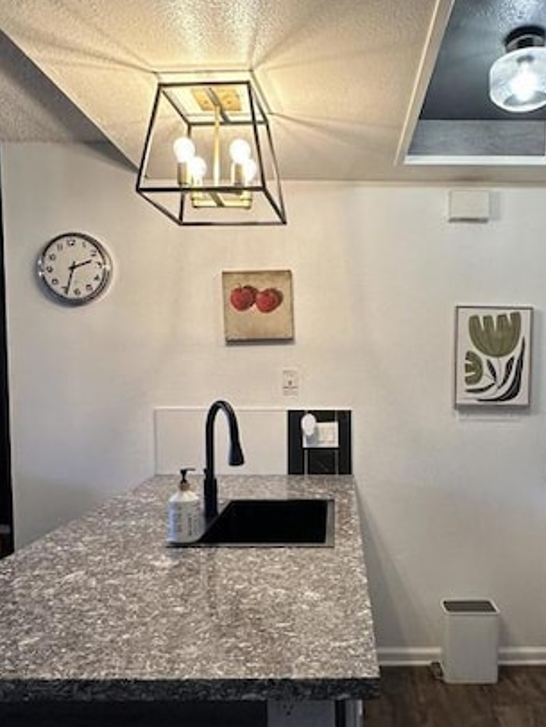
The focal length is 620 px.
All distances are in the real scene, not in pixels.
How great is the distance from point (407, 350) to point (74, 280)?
1.57 m

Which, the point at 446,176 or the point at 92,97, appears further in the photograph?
the point at 446,176

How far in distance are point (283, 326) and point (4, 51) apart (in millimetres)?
1426

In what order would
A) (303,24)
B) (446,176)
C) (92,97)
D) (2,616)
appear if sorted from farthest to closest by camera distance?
(446,176), (92,97), (303,24), (2,616)

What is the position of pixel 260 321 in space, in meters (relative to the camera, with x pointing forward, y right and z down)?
(2.97, -0.03, -0.18)

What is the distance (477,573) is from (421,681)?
1.85 ft

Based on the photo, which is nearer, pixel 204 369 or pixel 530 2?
pixel 530 2

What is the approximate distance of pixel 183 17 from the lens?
175cm

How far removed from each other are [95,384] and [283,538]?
1268 mm

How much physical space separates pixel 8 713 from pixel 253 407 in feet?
6.39

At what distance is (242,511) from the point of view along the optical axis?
2258mm

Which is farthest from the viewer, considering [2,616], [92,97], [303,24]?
[92,97]

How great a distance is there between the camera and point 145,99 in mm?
2250

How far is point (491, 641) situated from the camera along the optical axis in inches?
102

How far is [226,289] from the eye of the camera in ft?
9.84

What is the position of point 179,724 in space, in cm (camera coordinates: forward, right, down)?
(108, -16, 65)

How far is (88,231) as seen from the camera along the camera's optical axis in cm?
304

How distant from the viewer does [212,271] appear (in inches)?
119

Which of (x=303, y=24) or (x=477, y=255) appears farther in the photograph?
(x=477, y=255)

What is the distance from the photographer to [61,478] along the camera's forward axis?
3012 millimetres

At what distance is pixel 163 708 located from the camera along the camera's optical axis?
109 centimetres

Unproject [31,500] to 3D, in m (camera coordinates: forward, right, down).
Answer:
(3.01, -1.10, 0.66)

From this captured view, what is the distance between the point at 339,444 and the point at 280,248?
38.1 inches
